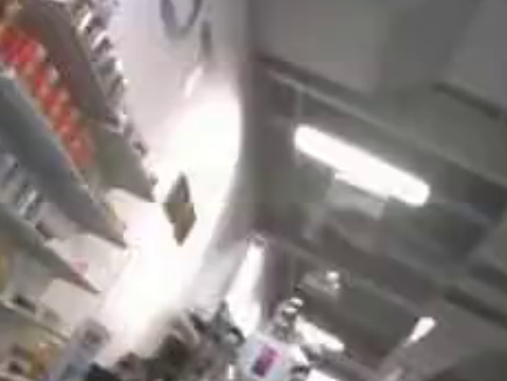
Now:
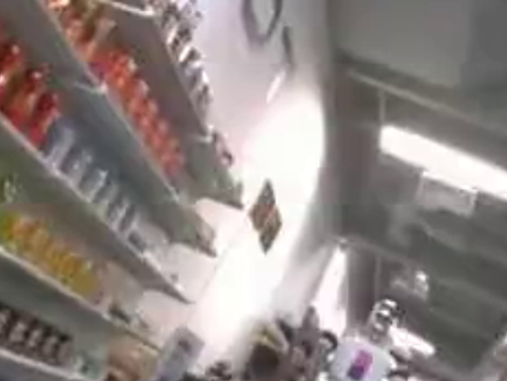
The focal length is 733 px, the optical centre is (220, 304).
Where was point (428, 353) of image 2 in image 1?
[338, 350]
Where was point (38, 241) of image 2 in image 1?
out of view
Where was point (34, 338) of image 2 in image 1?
out of view
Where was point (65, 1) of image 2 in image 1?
out of view
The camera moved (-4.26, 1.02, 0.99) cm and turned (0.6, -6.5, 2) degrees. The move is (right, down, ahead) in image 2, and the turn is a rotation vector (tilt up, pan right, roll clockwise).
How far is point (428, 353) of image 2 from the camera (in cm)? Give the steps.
Same point in image 1: (338, 350)
Lens distortion: small
Without the rotation = (338, 350) rotated by (-0.6, 6.5, -2) degrees = (427, 353)
Disparity in x = 427 - 428 = -1 px, too small to triangulate
Depth by eye ≈ 722.2 cm
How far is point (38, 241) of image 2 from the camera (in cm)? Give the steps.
Same point in image 1: out of view, so can't triangulate
Depth by eye ≈ 262.8 cm
